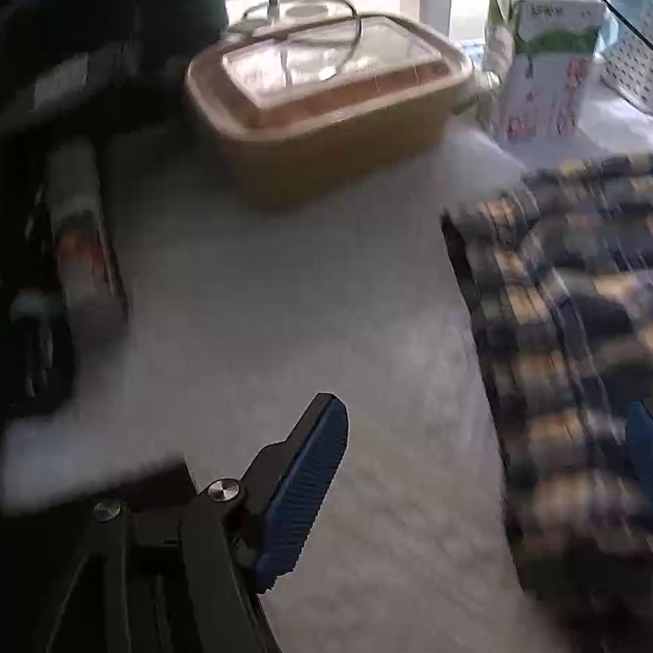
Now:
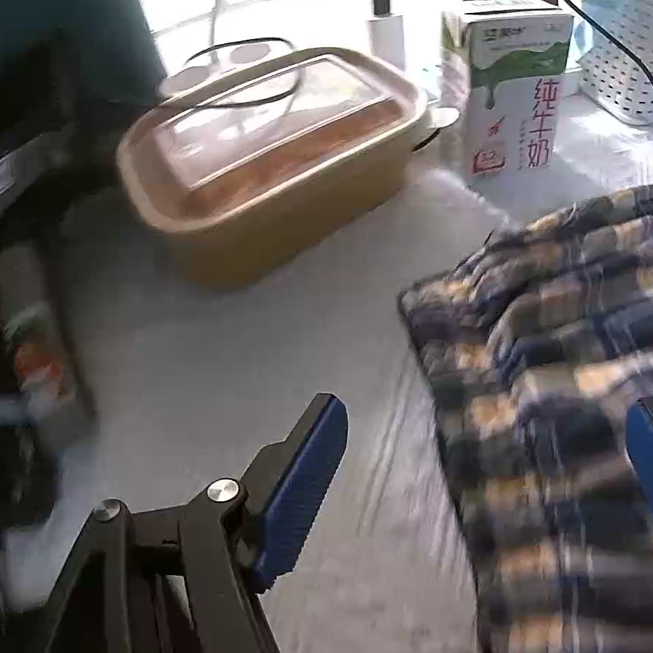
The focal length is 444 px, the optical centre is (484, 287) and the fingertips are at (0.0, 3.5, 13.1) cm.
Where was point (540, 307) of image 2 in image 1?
[566, 230]
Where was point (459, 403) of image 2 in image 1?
[497, 294]
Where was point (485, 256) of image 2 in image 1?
[521, 187]
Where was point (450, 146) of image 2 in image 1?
[488, 110]
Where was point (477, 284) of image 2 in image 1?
[513, 205]
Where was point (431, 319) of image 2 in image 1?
[474, 225]
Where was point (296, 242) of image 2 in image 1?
[343, 177]
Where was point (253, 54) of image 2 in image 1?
[310, 12]
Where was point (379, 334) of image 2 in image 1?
[418, 260]
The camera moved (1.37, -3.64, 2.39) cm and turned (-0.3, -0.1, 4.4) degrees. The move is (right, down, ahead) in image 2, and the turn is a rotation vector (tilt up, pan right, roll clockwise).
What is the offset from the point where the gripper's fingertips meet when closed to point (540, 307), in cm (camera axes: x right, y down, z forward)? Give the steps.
Match in image 1: (566, 230)
Lens distortion: small
Corrected for the turn = (566, 230) rotated by (0.3, 0.1, -4.4) degrees = (562, 221)
Parallax in y = 221 - 307 = -86 px
Pixels from centre = 221 - 287 = -66 px
Depth = (focal length * move down - pixels from centre * move ahead) / parallax = (444 * (-3.64) - (-66) * 2.39) / (-86) = (-1616.16 - (-157.74)) / (-86) = -1458.42 / (-86) = 17.0 cm
Right of the camera = (x - centre x) * depth / focal length = (540 - 484) * 17.0 / 444 = 2.1 cm
Down from the camera = (y - centre y) * depth / focal length = (307 - 287) * 17.0 / 444 = 0.8 cm
Offset = (right, down, depth) - fingertips = (2.1, 0.8, 17.0) - (0.0, 3.5, 13.1) = (2.1, -2.7, 3.9) cm
Would the fingertips close on that exact spot? no
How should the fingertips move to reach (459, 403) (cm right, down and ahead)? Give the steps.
Match in image 1: (497, 294)
Lens distortion: small
Corrected for the turn = (497, 294) rotated by (0.3, 0.1, -4.4) degrees = (498, 291)
Parallax in y = 291 - 403 = -112 px
Pixels from centre = 291 - 287 = 4 px
Depth = (focal length * move down - pixels from centre * move ahead) / parallax = (444 * (-3.64) - 4 * 2.39) / (-112) = (-1616.16 - 9.56) / (-112) = -1625.72 / (-112) = 14.5 cm
Right of the camera = (x - centre x) * depth / focal length = (459 - 484) * 14.5 / 444 = -0.8 cm
Down from the camera = (y - centre y) * depth / focal length = (403 - 287) * 14.5 / 444 = 3.8 cm
Offset = (right, down, depth) - fingertips = (-0.8, 3.8, 14.5) - (0.0, 3.5, 13.1) = (-0.8, 0.3, 1.4) cm
Would the fingertips close on that exact spot? maybe
